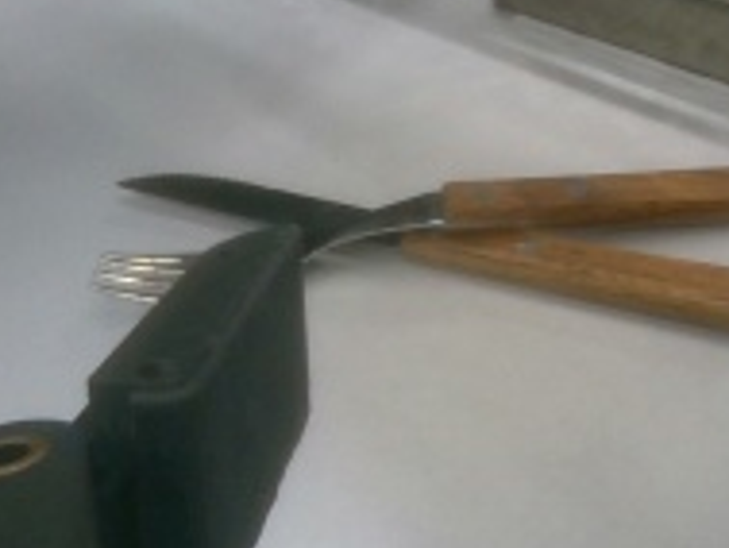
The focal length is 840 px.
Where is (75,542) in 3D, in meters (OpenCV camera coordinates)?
(-0.019, 0.018, 0.059)

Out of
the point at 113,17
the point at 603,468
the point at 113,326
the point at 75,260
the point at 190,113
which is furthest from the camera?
the point at 113,17

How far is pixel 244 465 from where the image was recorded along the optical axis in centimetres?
8.1

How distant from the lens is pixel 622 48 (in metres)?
0.288

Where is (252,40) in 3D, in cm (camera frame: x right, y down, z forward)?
(-4.5, -9.6, 34.8)

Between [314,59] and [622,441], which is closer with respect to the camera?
[622,441]

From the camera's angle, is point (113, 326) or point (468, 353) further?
point (113, 326)

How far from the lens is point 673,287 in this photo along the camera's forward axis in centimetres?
20.6

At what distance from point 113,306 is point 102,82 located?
126mm

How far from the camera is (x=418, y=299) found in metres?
0.237

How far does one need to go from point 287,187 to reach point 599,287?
11.5cm

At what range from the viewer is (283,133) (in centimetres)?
30.1

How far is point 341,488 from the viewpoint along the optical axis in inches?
8.09

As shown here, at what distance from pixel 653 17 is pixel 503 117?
0.060 metres

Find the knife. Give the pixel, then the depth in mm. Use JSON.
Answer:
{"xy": [603, 198], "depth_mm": 223}

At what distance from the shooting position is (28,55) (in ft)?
1.237

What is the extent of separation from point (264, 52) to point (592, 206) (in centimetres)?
17.0

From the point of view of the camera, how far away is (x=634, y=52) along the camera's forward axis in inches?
11.08
